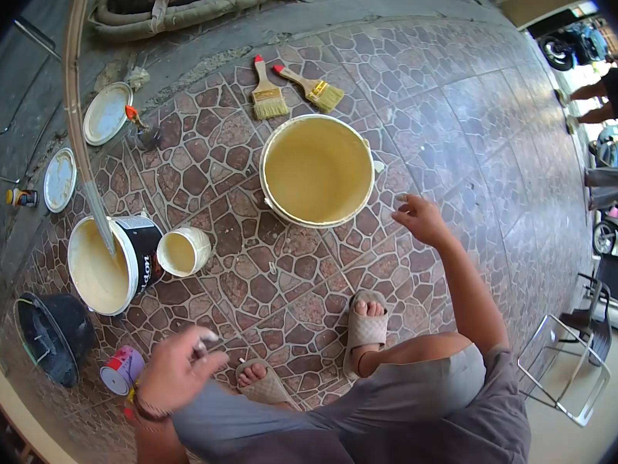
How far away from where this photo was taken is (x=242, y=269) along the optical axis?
0.518m

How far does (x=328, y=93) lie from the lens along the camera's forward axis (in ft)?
1.647

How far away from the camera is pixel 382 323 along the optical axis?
1.802ft

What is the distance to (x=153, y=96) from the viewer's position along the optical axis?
41.7 centimetres

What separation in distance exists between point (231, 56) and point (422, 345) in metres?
0.700

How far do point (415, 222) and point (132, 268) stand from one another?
0.491m

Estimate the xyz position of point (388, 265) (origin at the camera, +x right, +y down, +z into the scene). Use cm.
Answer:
(20.4, 8.7, 58.5)

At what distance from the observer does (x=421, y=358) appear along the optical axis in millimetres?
226

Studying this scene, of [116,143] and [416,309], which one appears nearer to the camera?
[116,143]

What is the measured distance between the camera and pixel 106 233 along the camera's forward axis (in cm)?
27.8

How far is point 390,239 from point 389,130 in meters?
0.287

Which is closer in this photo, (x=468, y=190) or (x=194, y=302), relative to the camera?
(x=194, y=302)

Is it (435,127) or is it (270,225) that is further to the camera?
(435,127)

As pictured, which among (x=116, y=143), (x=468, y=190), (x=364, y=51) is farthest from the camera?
(x=468, y=190)

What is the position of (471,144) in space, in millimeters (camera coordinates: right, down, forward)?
(530, -289, 608)

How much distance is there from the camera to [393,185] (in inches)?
22.50

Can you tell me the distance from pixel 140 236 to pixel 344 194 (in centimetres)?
42.7

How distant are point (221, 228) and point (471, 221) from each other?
71.9cm

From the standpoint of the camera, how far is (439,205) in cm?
60.4

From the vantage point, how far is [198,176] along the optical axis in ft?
1.592

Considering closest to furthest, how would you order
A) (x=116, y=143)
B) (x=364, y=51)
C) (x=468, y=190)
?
(x=116, y=143), (x=364, y=51), (x=468, y=190)

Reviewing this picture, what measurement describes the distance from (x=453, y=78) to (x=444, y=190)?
0.430 m

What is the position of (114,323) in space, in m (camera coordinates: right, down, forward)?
(-0.542, 0.253, 0.458)
